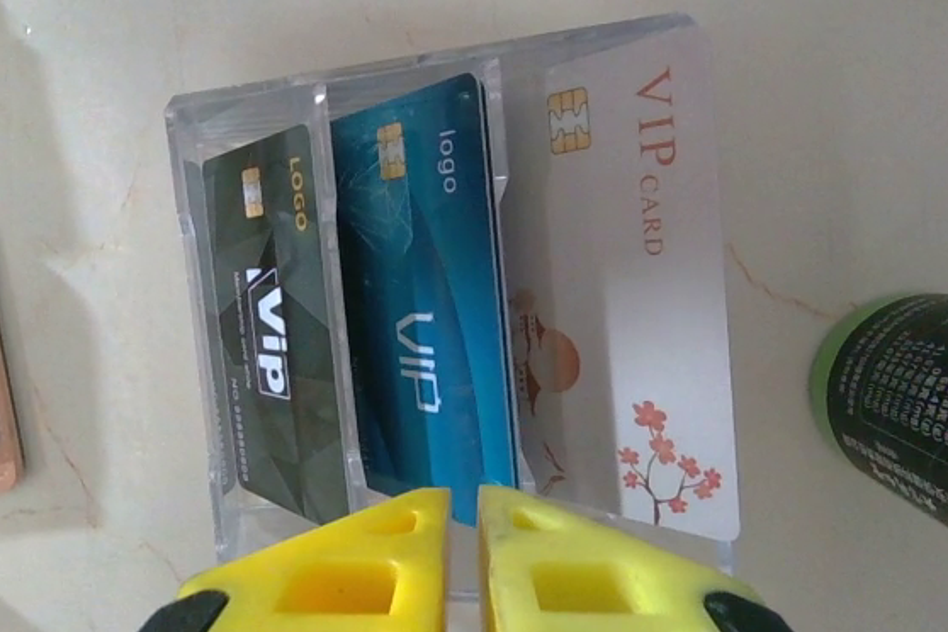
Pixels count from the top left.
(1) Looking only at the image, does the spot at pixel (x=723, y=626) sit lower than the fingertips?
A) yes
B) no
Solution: A) yes
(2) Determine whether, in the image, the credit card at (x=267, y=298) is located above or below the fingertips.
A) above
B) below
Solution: A) above
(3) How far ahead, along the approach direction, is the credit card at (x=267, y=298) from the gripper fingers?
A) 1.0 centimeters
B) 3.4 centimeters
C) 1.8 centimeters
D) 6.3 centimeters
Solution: D) 6.3 centimeters
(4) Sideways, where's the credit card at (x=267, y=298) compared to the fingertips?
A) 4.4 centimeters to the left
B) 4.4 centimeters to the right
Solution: A) 4.4 centimeters to the left
